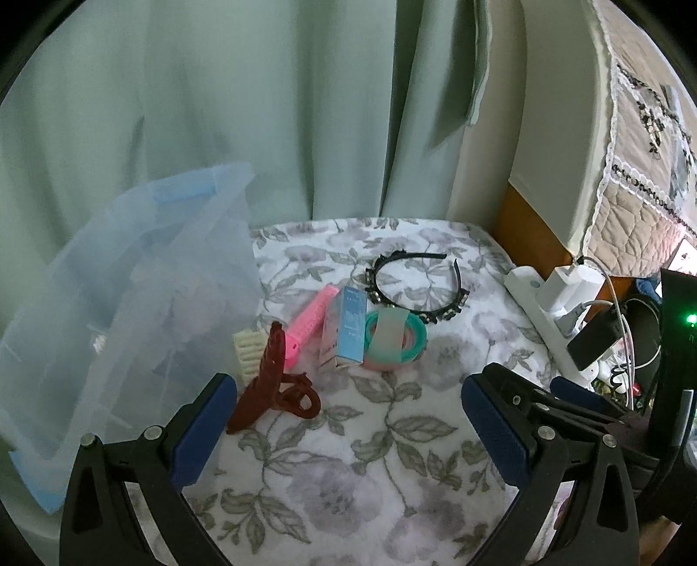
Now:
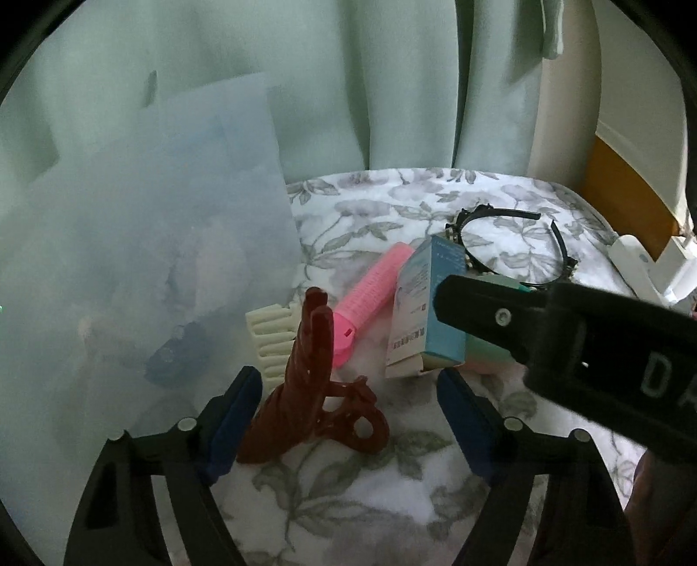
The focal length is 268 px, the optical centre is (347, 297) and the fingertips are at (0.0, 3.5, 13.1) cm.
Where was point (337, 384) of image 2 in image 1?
[288, 375]
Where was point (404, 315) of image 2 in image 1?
[328, 335]
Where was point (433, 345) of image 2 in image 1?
[342, 351]
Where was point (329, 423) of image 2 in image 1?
[284, 400]
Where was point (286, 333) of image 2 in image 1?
[256, 347]
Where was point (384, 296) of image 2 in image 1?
[317, 322]
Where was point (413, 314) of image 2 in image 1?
[332, 334]
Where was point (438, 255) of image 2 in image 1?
[348, 299]
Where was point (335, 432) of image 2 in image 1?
[288, 407]
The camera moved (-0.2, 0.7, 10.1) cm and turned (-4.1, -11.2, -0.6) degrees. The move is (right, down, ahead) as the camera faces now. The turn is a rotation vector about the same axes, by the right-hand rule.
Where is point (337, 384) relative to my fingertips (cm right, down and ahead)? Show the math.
Match in image 1: (288, 375)
Lens distortion: small
Corrected for the turn = (288, 375) rotated by (4.1, 11.2, 0.6) degrees = (341, 353)
Parallax in y = 353 - 384 = -31 px
Pixels from centre = 353 - 297 = 56 px
Depth = (focal length * move down - pixels from centre * move ahead) / parallax = (268 * 0.7 - 56 * 10.1) / (-31) = (187.6 - 565.6) / (-31) = -378 / (-31) = 12.2 cm
Right of the camera = (x - centre x) * depth / focal length = (337 - 347) * 12.2 / 268 = -0.5 cm
Down from the camera = (y - centre y) * depth / focal length = (384 - 297) * 12.2 / 268 = 4.0 cm
From the fingertips = (right, down, depth) - fingertips = (-0.5, 4.0, 12.2) - (0.0, 3.5, 13.1) = (-0.5, 0.5, -0.9) cm
Between the fingers? yes
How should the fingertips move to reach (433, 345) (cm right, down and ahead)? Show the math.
Match in image 1: (342, 351)
Lens distortion: too large to triangulate
Depth by eye ~ 11.7 cm
Right of the camera ~ 3.9 cm
Down from the camera ~ 2.2 cm
From the fingertips = (right, down, depth) - fingertips = (3.9, 2.2, 11.7) - (0.0, 3.5, 13.1) = (3.9, -1.3, -1.4) cm
Between the fingers? maybe
